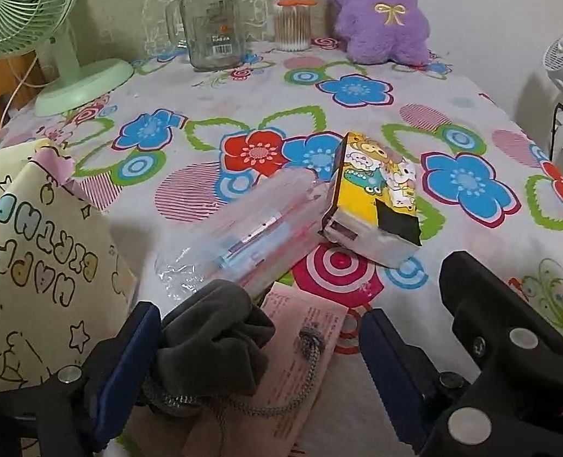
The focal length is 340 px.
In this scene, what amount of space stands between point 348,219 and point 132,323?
0.342 feet

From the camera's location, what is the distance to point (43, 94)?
0.39m

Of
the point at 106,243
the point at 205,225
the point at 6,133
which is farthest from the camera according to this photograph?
the point at 6,133

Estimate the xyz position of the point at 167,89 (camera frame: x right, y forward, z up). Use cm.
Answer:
(-14.0, 37.3, 17.3)

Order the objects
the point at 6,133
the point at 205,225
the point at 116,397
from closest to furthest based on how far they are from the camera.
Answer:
the point at 116,397
the point at 205,225
the point at 6,133

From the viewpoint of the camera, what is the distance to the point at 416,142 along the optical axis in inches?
10.15

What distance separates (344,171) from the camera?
170mm

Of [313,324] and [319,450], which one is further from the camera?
[313,324]

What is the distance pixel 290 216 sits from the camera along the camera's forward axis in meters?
0.18

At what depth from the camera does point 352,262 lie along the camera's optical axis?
179mm

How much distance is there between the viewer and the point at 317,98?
1.051ft

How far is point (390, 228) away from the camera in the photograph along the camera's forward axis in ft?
0.52

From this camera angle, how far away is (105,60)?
454 millimetres

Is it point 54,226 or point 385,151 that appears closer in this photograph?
point 54,226

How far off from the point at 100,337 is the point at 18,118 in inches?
19.70

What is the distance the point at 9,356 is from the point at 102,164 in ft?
0.76

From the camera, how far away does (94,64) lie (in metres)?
0.45

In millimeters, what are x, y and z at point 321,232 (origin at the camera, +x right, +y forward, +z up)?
(20, 169, -2)

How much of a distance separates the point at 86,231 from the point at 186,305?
0.169ft

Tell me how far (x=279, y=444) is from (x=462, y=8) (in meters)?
0.67

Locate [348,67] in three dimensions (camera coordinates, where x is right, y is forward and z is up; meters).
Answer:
(0.088, 0.387, 0.204)

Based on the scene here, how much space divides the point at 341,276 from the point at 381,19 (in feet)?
1.18

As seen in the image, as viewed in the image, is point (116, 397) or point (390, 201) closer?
point (116, 397)
